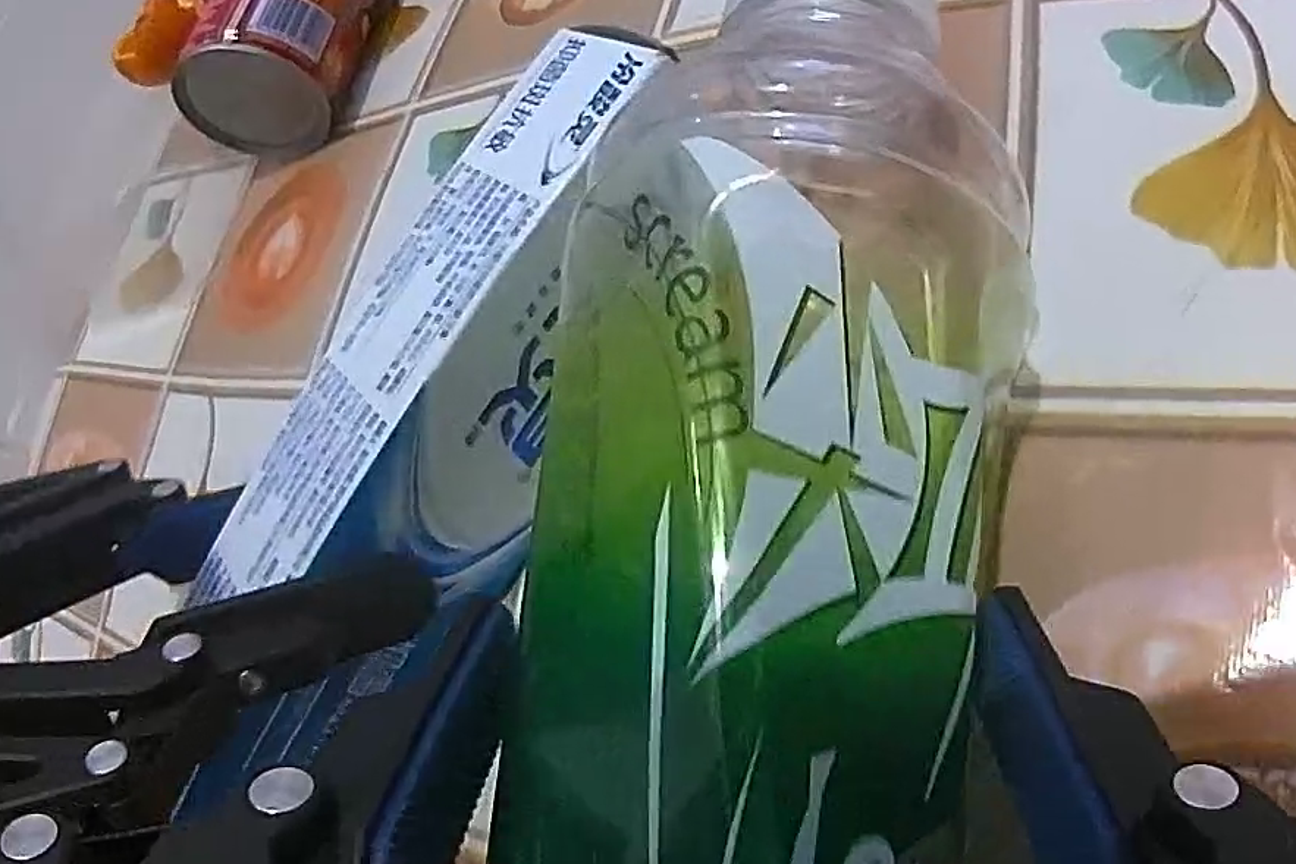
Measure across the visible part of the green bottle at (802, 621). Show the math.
Actual span ≈ 5.3 cm
Edges: (527, 592), (969, 639)
Span in pixels = √((969 - 527)² + (639 - 592)²) = 444 px
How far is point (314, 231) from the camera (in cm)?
27.9
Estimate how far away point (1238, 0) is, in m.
0.158
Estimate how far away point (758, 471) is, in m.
0.097
